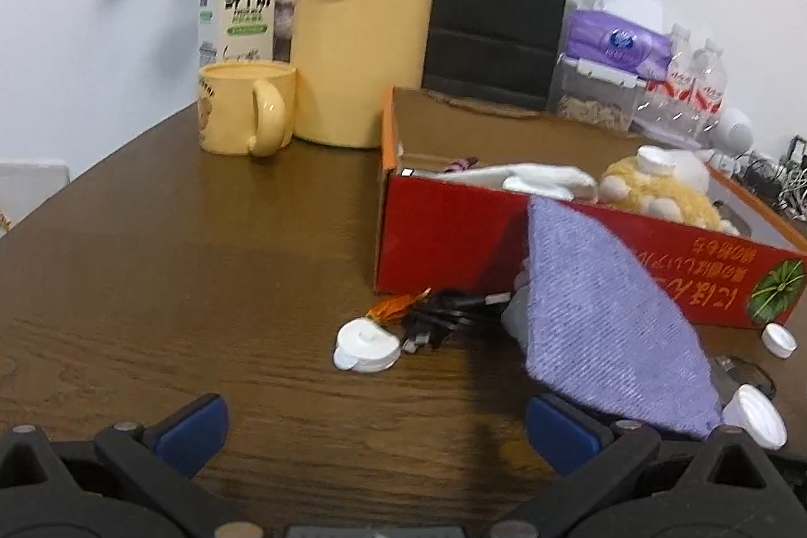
Q: If the image is given a quarter turn clockwise, would the plush end up above or below the white bottle cap seen at x=365, y=348?
A: below
Q: Someone sees this photo reflected in a mirror. Which half, left or right, should they look at to find the plush?
A: left
Q: Suppose the robot is aiming for the white bottle cap seen at x=365, y=348 but is positioned above the purple cloth pouch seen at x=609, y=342 by mistake. To fix this, should it move left or right?
A: left
Q: If the photo is revealed on screen with a downward wipe, which of the plush or the white bottle cap seen at x=365, y=348 shows up first?
A: the plush
Q: To back away from the purple cloth pouch, should the gripper move toward the right or left side of the image?
A: left
Q: If a level laser beam moves downward across the image from its top, which of the white bottle cap seen at x=365, y=348 or the plush does it cross first?
A: the plush
